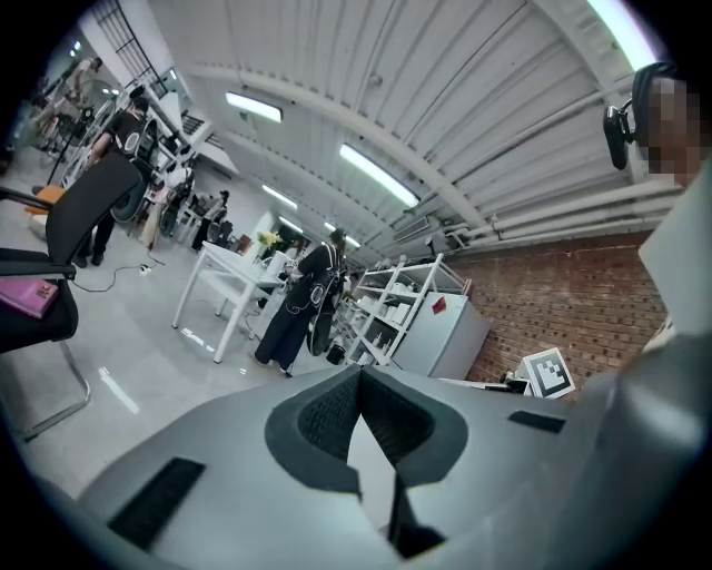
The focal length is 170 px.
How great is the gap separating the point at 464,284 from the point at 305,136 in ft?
11.19

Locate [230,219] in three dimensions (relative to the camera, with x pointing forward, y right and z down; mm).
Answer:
(4338, -3978, -1944)

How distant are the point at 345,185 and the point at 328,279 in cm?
262.5

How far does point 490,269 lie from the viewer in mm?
1866

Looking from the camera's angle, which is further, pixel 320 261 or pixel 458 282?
pixel 458 282

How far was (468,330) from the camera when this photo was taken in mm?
1330

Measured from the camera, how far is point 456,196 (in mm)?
1855

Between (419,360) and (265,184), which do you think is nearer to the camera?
(419,360)

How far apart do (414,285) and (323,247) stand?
56.80 inches

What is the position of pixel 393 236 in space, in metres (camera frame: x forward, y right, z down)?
(3.600, 0.763, -1.007)

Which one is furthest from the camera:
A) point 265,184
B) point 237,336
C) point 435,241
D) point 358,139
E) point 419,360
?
point 265,184

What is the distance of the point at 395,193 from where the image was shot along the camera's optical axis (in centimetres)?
206.0

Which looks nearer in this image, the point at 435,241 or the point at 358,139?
the point at 358,139

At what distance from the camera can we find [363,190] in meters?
3.08

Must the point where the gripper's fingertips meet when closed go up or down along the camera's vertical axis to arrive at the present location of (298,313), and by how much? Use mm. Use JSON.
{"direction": "down", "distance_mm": 223}

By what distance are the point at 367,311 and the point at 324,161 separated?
289.5cm

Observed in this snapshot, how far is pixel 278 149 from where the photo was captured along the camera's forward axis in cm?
283.1

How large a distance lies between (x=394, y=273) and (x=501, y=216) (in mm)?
1818

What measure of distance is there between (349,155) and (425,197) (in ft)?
3.77

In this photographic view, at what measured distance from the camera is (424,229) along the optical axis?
2.71 meters

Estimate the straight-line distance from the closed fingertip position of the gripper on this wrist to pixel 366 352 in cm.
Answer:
234.9

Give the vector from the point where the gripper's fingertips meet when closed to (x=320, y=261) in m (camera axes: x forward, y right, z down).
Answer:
(1.349, -0.341, -0.241)

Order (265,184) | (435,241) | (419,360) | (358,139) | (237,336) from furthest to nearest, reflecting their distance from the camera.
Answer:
(265,184) → (435,241) → (358,139) → (237,336) → (419,360)

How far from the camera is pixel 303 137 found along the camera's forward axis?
2.30 meters

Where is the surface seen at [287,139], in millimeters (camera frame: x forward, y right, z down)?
(2470, -1336, -2685)

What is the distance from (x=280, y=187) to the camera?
417.5 centimetres

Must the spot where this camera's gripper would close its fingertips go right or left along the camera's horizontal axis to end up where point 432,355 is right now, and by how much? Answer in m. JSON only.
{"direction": "right", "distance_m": 0.611}
